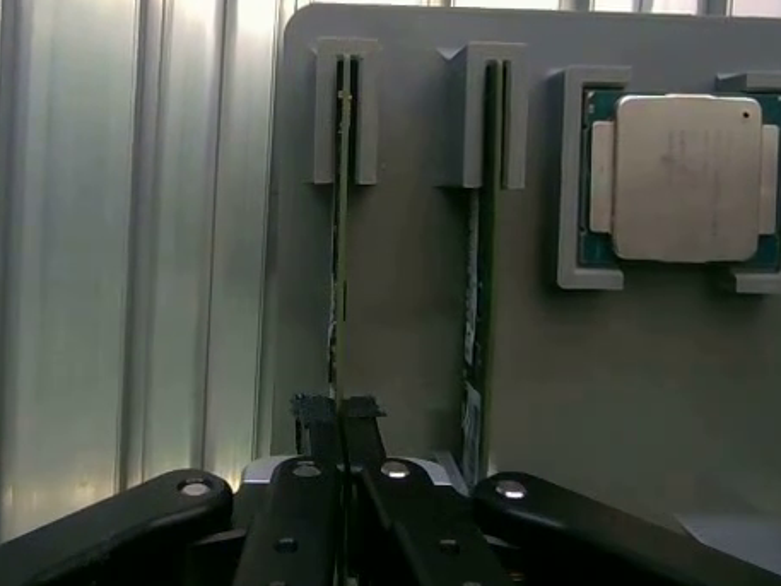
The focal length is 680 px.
right or left: where does the processor chip have to go to get to the grey holder tray at x=412, y=303? left
In image coordinates, is the ram located right or left of the processor chip? left
Given a 7.1 centimeters finger opening, is the processor chip narrow enough? (yes/no) yes
As the frame is displayed, does the processor chip sit down or up from the grey holder tray at x=412, y=303? up
